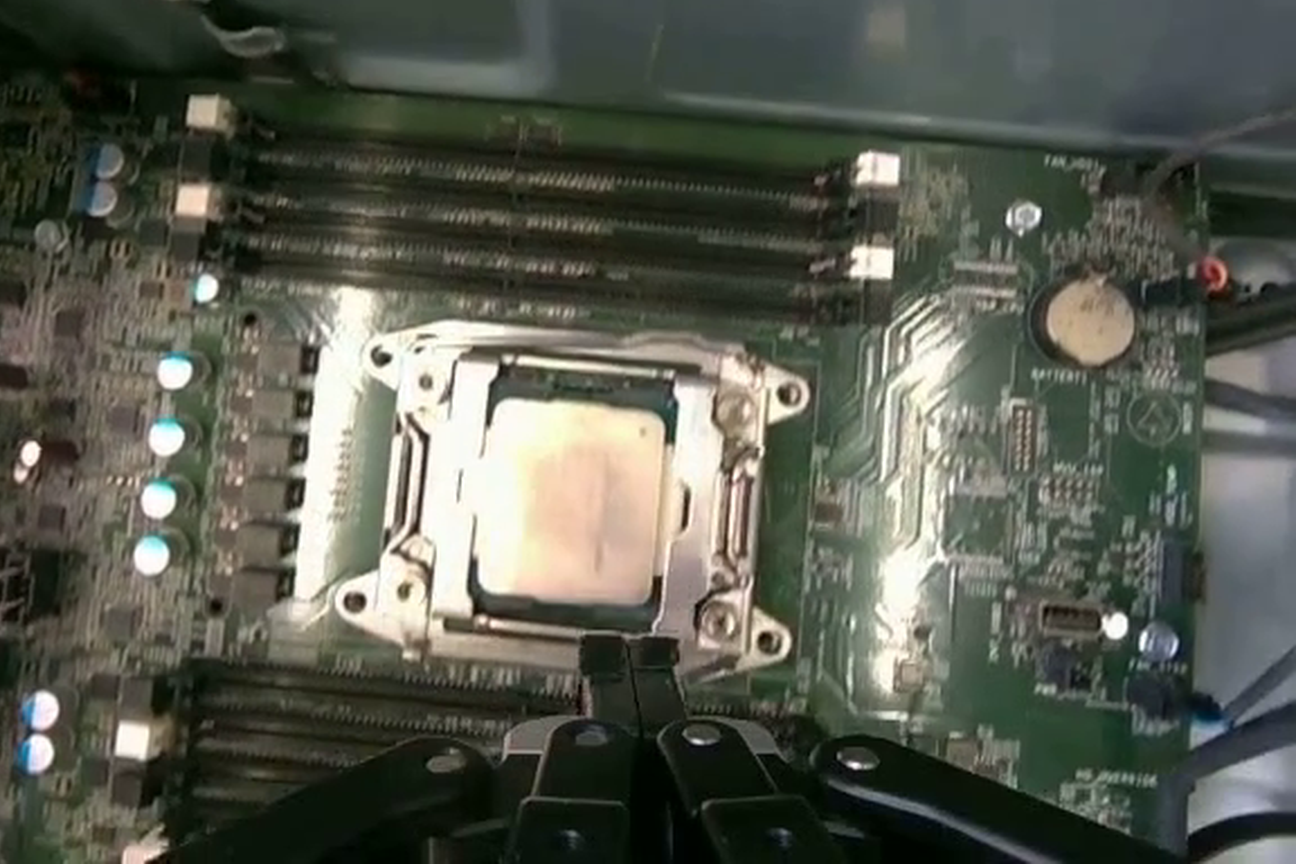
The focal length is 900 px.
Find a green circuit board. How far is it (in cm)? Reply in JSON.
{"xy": [982, 437], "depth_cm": 20.4}
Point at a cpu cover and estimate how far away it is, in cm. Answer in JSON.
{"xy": [444, 500], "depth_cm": 19.8}
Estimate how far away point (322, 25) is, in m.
0.19
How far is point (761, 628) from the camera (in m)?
0.20
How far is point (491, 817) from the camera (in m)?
0.10
